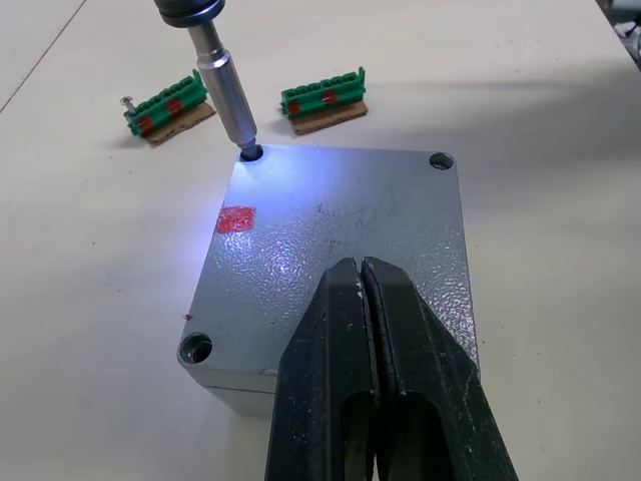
Who is nearer to the camera, the spot at pixel column 138, row 113 or the lid at column 341, row 230? The lid at column 341, row 230 is closer.
What depth does the camera see the spot at pixel column 458, row 261 at? That's 10.7 cm.
How far is it from the spot at pixel column 375, row 226 over to the lid at column 341, row 230? Best guess: 1.0 cm.
Nearer to camera: the spot at pixel column 418, row 138, or the spot at pixel column 441, row 168? I'd say the spot at pixel column 441, row 168.
Depth of the spot at pixel column 375, row 226 from the viewer? Looks like 11.5 cm.
